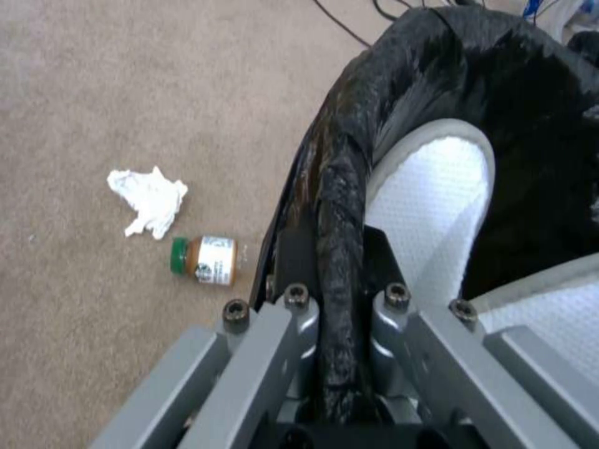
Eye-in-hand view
Operator: Longest visible extent of the small green-capped bottle? Round it.
Robot: around 0.09 meters
Operator: Give me the depth of the small green-capped bottle. Round it.
Robot: around 0.43 meters
Operator: What's the camera's distance to the white tissue? Round it.
Robot: around 0.48 meters
